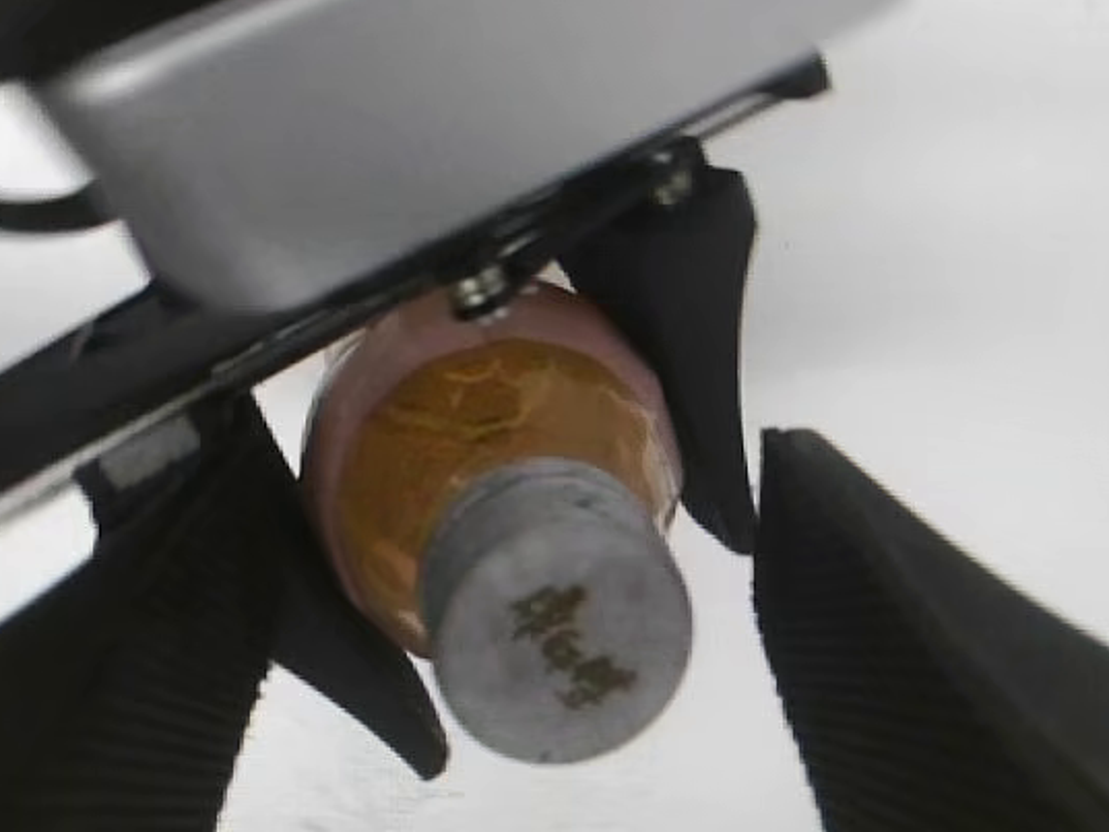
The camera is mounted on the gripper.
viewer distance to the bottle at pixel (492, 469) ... 12 cm
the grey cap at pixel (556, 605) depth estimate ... 10 cm
